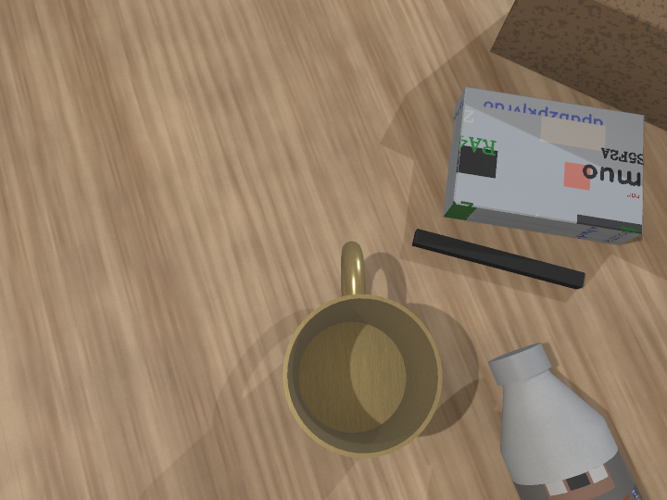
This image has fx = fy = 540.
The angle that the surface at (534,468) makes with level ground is 49 deg.
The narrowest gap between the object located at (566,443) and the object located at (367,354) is 39 mm.
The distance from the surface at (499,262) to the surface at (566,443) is 110 mm.
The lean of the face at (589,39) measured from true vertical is 0 deg.
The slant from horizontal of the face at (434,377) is 86 deg.
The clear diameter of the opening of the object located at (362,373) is 68 mm.
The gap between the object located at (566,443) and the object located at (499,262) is 46 mm.
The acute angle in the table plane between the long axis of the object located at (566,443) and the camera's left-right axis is 69 deg.
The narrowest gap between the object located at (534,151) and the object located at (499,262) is 14 mm.
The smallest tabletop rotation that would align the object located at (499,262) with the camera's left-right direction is 15 deg.
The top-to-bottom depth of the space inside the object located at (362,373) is 70 mm.
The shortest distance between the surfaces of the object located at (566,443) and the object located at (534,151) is 73 mm.
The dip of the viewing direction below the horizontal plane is 76 deg.
